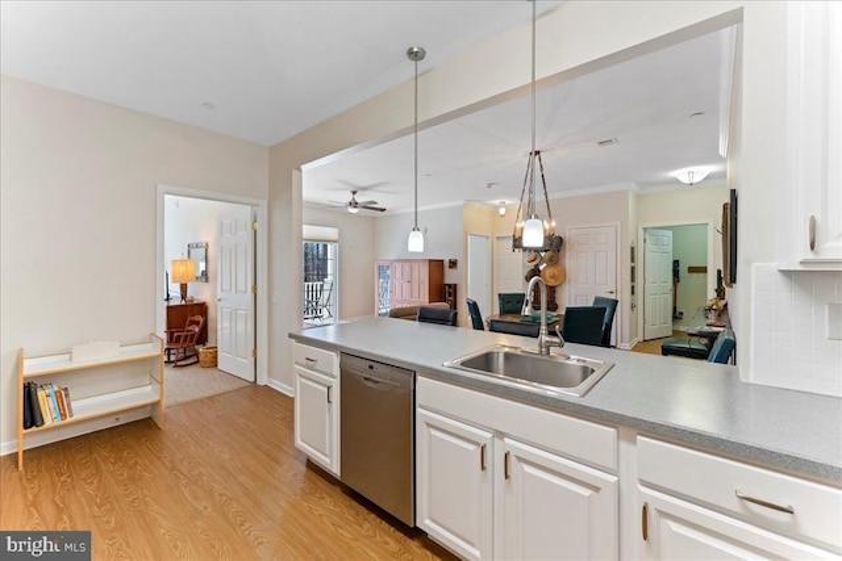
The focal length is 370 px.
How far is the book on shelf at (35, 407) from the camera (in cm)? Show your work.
Edge pixels: (32, 381), (38, 427)
Real size: about 31.4 cm
Apparent size = sqrt((38 - 32)^2 + (427 - 381)^2) = 46 px
Distance from the camera = focal length * real size / apparent size = 370 * 31.4 / 46 = 252.6 cm
